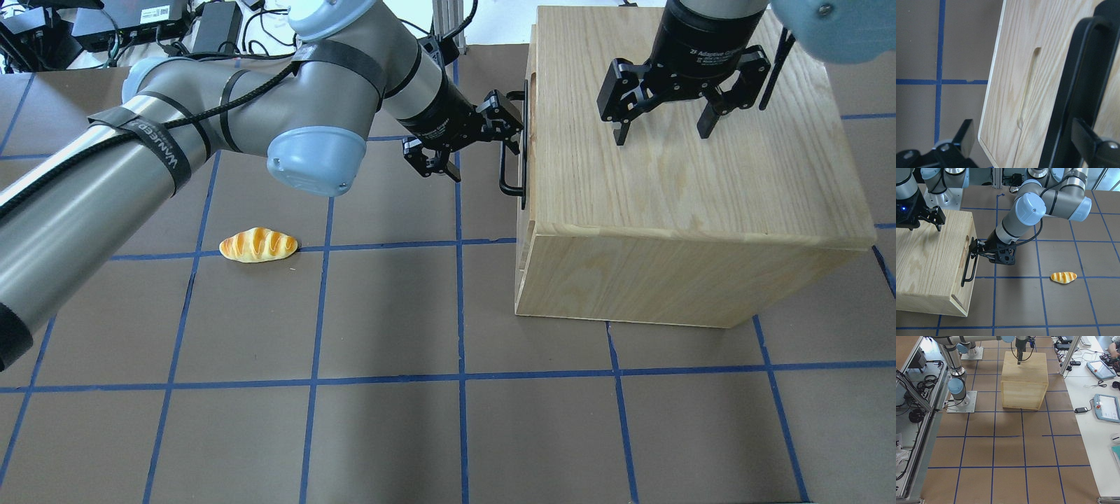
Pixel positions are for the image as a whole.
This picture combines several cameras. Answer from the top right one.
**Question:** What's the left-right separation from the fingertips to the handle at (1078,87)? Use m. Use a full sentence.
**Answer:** For the fingers to line up with the handle at (1078,87), the hand should shift 0.045 m to the right.

